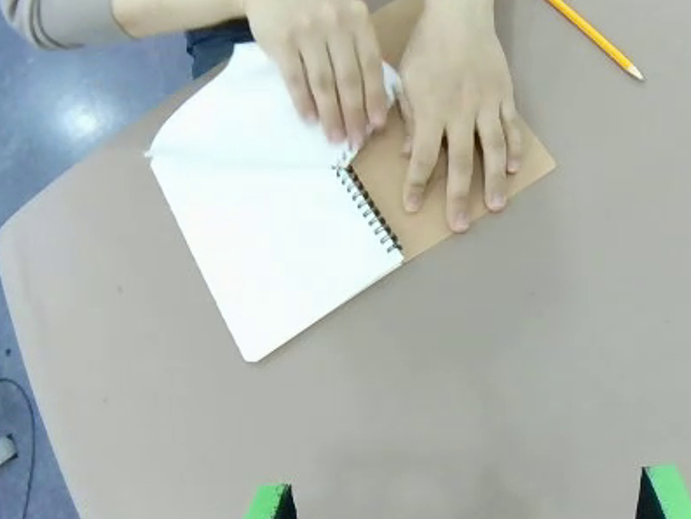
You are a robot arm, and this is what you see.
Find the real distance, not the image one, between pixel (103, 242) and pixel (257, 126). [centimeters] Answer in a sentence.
Pixel (257, 126) lies at a distance from pixel (103, 242) of about 17.5 centimetres.
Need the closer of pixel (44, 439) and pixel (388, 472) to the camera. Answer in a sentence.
Of pixel (44, 439) and pixel (388, 472), the camera is closer to pixel (388, 472).
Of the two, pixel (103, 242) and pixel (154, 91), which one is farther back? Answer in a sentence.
Between pixel (103, 242) and pixel (154, 91), the greater distance from the camera belongs to pixel (154, 91).
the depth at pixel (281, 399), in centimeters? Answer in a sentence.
Measured from the camera, pixel (281, 399) is 46.7 centimetres away.
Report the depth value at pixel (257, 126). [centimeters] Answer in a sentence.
Relative to the camera, pixel (257, 126) sits at a depth of 52.3 centimetres.
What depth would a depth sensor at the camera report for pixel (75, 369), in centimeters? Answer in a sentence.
Measured from the camera, pixel (75, 369) is 52.8 centimetres away.
